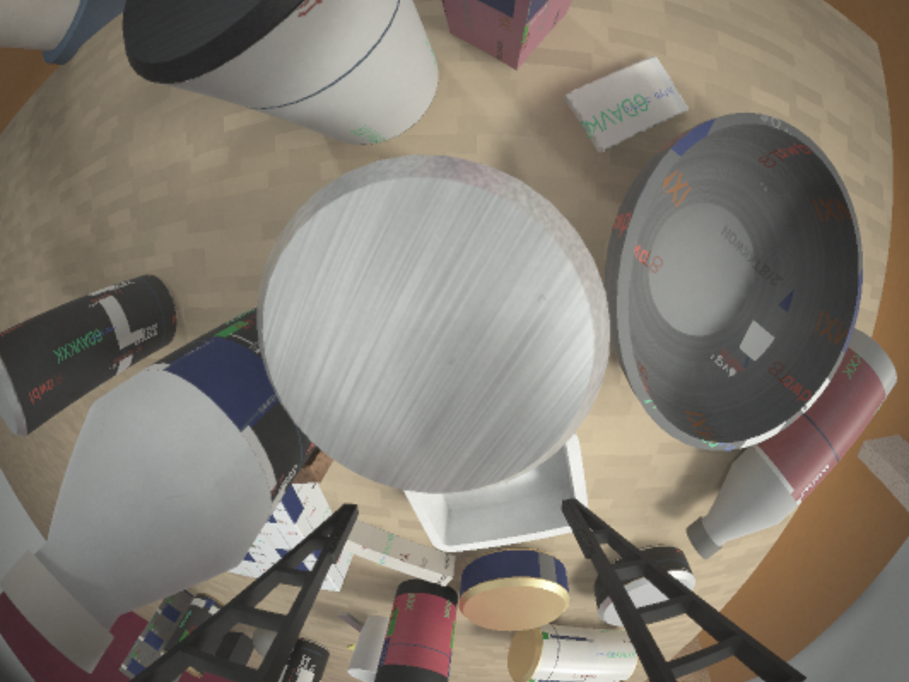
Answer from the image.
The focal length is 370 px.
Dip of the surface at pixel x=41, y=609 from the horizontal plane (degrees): 90
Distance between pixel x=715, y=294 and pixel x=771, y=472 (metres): 0.115
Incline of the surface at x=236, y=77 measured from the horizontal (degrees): 90
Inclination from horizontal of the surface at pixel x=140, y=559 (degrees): 62
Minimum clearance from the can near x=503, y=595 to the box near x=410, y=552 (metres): 0.011
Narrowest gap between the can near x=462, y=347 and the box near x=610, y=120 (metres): 0.051
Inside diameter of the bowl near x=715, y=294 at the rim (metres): 0.136
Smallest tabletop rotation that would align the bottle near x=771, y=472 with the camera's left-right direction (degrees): 54
